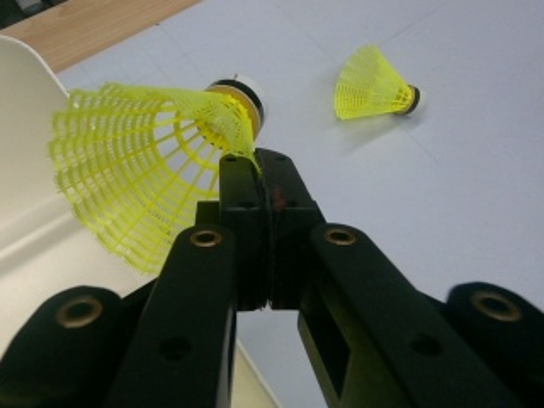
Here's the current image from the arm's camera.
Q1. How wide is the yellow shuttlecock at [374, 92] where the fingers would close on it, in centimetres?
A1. Around 5.8 centimetres.

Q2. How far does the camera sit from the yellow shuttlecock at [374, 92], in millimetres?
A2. Around 324 millimetres.

